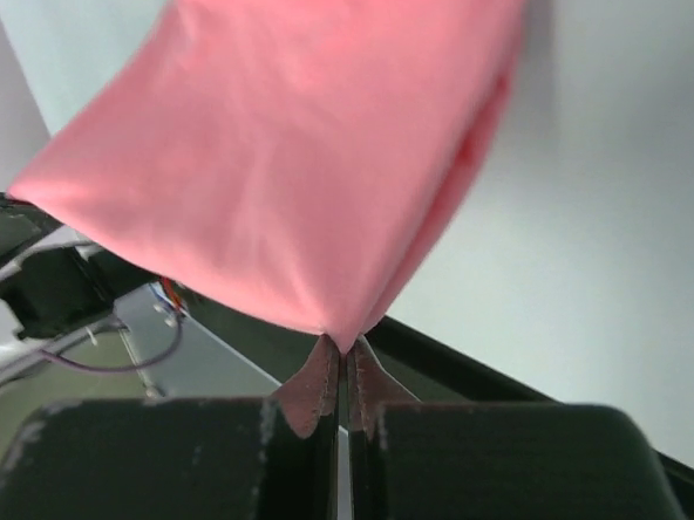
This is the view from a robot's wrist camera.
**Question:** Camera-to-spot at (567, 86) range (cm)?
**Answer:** about 17.9 cm

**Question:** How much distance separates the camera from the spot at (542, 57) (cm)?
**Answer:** about 18.0 cm

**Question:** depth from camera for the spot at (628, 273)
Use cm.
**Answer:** about 19.8 cm

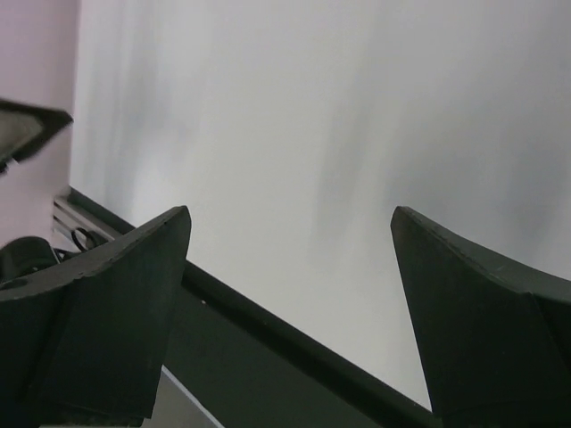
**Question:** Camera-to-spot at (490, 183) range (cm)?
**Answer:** about 22.3 cm

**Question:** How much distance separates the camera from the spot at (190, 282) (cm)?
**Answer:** about 41.5 cm

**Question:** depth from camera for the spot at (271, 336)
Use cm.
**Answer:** about 33.1 cm

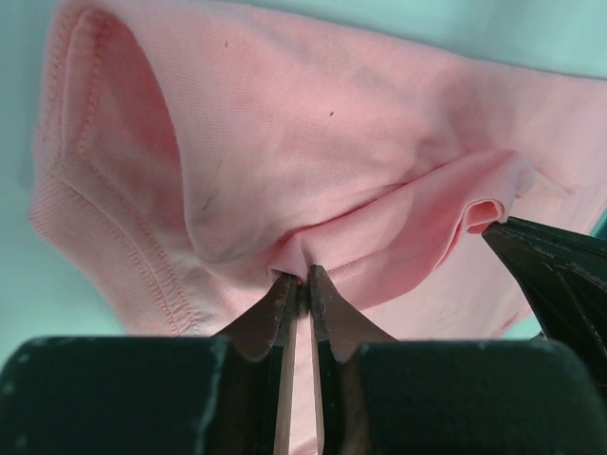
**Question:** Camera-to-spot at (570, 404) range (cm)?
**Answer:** about 3.1 cm

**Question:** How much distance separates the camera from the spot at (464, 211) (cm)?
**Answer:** about 18.0 cm

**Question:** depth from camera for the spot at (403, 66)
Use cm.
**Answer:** about 14.3 cm

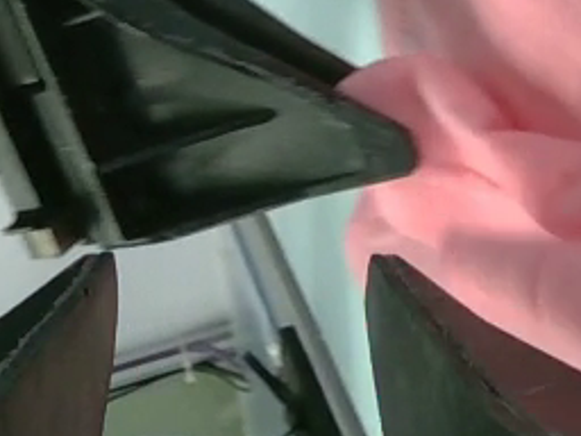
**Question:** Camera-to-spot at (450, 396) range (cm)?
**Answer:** about 9.6 cm

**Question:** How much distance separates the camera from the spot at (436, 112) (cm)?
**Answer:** about 20.9 cm

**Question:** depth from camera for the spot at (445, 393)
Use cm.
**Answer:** about 9.7 cm

